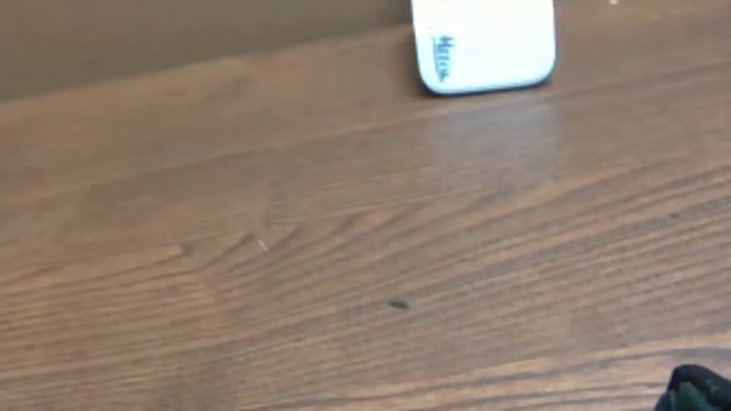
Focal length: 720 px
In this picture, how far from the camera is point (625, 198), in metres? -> About 0.389 metres
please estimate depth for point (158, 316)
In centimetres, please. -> About 36.8 centimetres
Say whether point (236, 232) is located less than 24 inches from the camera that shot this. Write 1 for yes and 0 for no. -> 1
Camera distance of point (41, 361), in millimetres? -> About 353 millimetres
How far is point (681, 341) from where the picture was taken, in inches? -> About 12.3 inches
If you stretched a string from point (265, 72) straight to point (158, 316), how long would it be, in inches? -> About 10.8 inches
